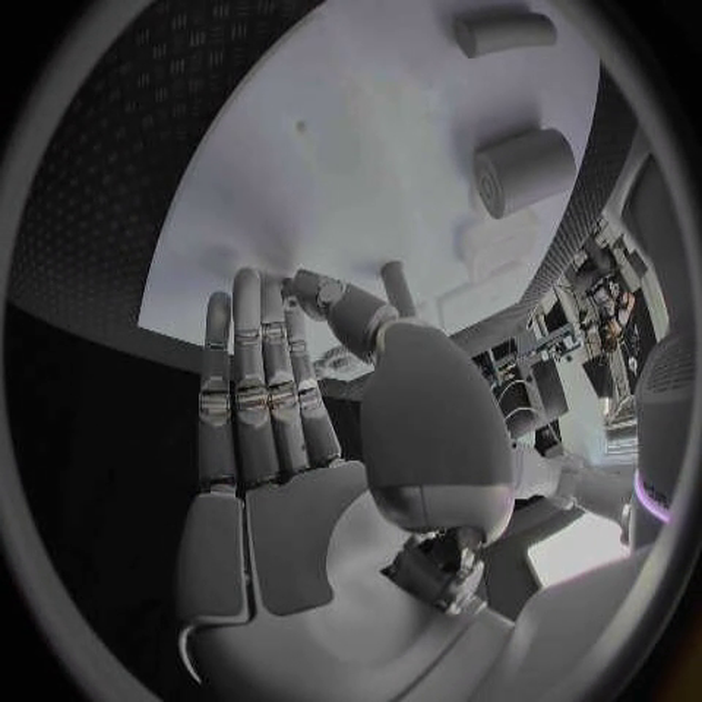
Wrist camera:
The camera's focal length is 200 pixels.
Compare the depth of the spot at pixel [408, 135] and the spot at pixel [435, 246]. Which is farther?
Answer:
the spot at pixel [435, 246]
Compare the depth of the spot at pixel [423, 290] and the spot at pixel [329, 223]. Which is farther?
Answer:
the spot at pixel [423, 290]
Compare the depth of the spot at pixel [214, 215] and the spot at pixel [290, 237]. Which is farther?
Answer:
the spot at pixel [290, 237]
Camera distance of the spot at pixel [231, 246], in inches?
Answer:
3.8 inches
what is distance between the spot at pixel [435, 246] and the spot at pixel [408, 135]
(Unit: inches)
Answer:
3.2 inches
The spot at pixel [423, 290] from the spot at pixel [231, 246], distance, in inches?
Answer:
6.8 inches
